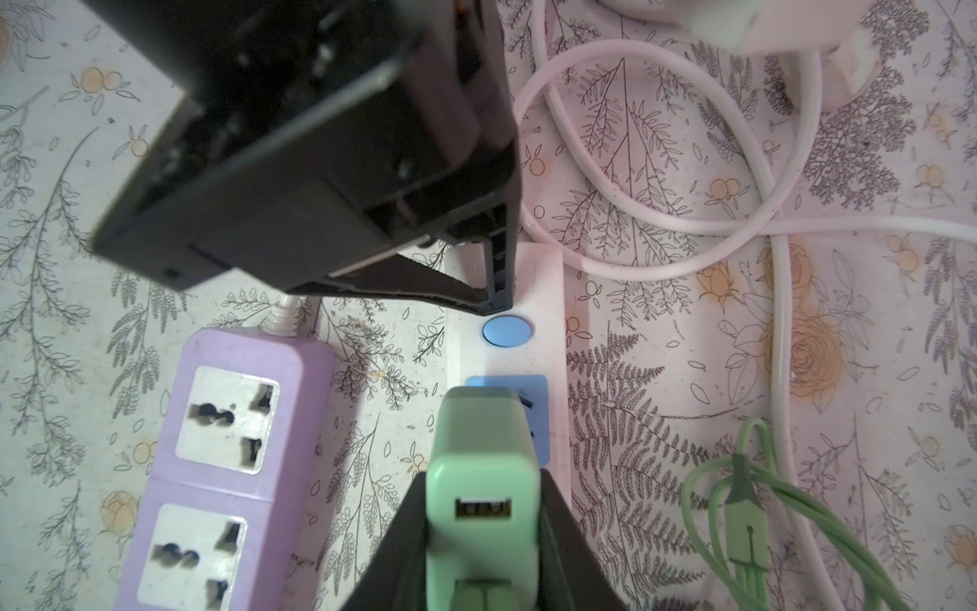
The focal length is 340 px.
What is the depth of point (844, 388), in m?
0.175
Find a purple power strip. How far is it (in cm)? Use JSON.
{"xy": [262, 499], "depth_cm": 13.3}
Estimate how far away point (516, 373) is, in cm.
14.9
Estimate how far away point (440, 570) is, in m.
0.076
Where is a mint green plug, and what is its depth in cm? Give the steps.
Position in the image: (483, 472)
Edge pixels: (426, 498), (540, 498)
Span in pixels = 540 − 426 = 114 px
Physical span ≈ 2.5 cm
Distance = focal length × physical span / span in pixels = 340 × 2.5 / 114 = 7.5 cm
